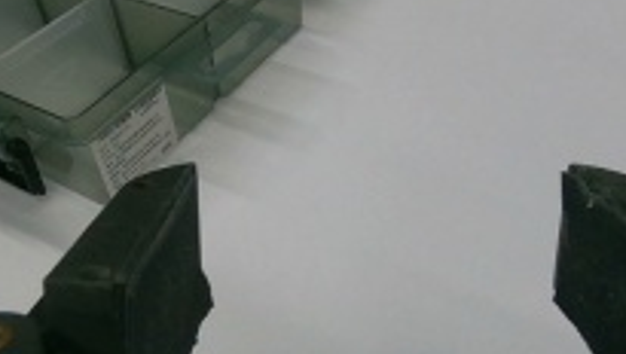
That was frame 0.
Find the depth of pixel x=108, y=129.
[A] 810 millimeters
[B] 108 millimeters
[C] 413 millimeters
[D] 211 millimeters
D
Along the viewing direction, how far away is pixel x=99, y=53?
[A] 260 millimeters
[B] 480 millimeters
A
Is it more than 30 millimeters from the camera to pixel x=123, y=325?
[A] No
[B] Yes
B
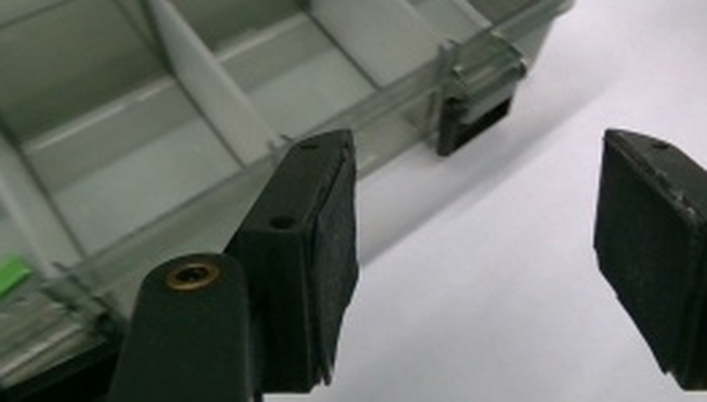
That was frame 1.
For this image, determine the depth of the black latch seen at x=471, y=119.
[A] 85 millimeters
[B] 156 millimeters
B
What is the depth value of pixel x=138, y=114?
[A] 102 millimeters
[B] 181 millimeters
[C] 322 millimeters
B
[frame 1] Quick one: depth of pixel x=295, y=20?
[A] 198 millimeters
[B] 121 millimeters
A
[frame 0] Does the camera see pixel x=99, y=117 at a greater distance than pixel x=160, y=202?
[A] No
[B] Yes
B
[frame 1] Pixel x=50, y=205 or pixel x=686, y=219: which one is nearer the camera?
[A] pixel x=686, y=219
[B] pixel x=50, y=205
A
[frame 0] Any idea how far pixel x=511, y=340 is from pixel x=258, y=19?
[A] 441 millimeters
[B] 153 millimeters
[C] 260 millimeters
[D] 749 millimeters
B
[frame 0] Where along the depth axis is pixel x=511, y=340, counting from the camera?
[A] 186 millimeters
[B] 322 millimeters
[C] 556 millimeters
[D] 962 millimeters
A
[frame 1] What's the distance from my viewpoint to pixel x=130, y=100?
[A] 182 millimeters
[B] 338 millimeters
A
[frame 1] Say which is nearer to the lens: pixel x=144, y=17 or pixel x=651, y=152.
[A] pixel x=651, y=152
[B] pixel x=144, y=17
A
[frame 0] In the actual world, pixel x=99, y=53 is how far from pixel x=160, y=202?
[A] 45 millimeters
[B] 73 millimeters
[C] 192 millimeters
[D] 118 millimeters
C
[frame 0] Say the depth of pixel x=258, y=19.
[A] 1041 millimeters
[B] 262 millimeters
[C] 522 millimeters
B
